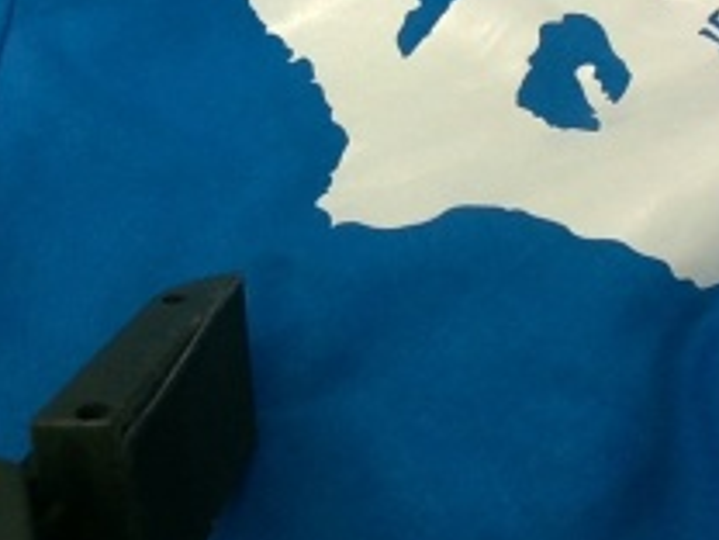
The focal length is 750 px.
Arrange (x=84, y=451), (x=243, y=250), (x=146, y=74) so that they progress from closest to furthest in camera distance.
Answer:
1. (x=84, y=451)
2. (x=243, y=250)
3. (x=146, y=74)

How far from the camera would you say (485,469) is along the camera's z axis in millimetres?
89

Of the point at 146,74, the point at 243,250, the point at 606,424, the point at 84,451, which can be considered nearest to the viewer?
the point at 84,451

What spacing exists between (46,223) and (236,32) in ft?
0.170

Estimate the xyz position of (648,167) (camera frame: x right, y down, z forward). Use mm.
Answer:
(44, -16, 110)

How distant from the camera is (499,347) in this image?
0.096 m

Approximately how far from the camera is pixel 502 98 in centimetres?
12.7

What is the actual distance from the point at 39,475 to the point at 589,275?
0.069 meters

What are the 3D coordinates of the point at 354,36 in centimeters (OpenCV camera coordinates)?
(-0.1, -4.3, 13.9)

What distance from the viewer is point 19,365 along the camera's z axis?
100 millimetres

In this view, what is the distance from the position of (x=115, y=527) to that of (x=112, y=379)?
14 mm

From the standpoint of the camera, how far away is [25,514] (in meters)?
0.063

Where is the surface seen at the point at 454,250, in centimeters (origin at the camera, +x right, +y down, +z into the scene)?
(1.4, -0.3, 10.7)

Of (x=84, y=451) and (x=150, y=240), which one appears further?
(x=150, y=240)

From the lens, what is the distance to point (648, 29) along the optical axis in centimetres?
13.4

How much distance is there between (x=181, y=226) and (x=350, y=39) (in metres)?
0.050

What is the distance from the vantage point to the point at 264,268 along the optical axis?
10.8cm

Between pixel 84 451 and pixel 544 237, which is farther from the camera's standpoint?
pixel 544 237

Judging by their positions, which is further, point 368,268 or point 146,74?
point 146,74

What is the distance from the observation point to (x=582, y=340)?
95 millimetres

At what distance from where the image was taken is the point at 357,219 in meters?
0.113

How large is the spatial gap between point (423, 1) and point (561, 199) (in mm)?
54

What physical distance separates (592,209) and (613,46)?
0.041 metres
